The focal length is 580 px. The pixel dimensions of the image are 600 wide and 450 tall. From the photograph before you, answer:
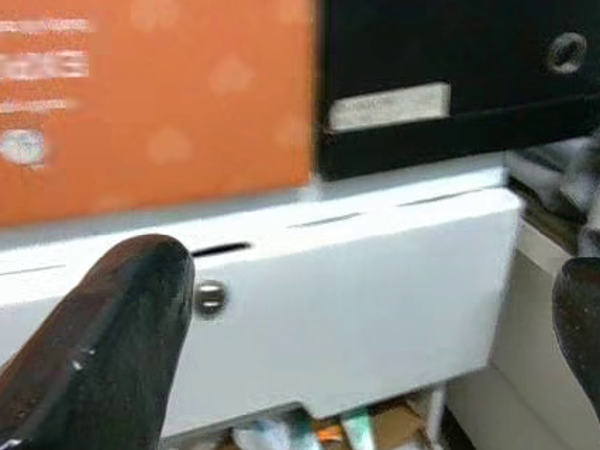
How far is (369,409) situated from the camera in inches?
18.09

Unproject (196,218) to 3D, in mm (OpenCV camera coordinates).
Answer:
(-54, -3, 311)

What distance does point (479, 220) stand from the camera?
1.109 ft

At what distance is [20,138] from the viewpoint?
0.864 ft

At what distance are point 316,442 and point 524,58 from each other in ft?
0.97

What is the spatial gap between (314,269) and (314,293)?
0.02 metres

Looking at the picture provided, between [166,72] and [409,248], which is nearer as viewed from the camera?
[166,72]

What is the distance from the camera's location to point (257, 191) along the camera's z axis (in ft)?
1.01

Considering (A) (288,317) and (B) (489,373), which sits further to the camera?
(B) (489,373)

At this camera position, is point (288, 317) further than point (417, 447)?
No

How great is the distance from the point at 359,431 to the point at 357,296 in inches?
5.68

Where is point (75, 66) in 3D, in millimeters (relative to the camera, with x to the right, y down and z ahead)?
(-96, -68, 256)

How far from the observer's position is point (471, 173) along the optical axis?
346 mm

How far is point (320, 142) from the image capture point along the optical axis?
0.30 m

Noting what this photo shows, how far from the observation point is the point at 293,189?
321mm

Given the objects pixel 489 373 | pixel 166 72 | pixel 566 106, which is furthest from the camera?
pixel 489 373

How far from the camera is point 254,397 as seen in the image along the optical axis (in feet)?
1.20

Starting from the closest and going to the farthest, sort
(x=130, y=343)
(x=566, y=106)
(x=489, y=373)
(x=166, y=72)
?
(x=130, y=343), (x=166, y=72), (x=566, y=106), (x=489, y=373)

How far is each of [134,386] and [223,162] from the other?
227 millimetres

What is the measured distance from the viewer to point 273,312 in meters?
0.33

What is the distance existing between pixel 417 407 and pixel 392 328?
0.13 metres

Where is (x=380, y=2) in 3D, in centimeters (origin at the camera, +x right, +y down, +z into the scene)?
(3.9, -10.6, 27.2)

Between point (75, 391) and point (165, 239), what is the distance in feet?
0.12
